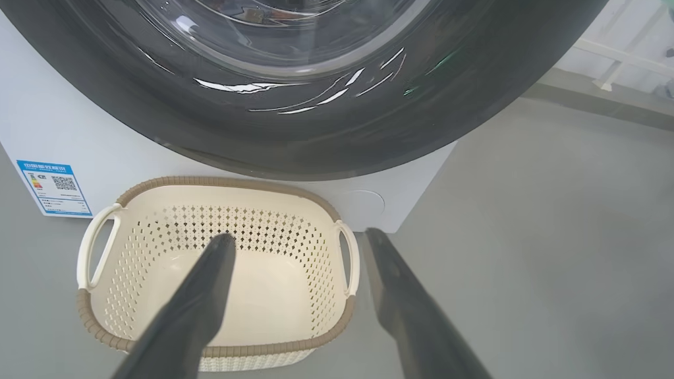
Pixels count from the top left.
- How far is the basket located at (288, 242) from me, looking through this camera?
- The basket located at (288, 242) sits about 0.489 m away.
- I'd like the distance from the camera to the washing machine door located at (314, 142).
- Close to 0.344 m.
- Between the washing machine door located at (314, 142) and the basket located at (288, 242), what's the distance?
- That's roughly 0.202 m.
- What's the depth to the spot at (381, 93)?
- Somewhere near 0.325 m.
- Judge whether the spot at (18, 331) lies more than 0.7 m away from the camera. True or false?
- false
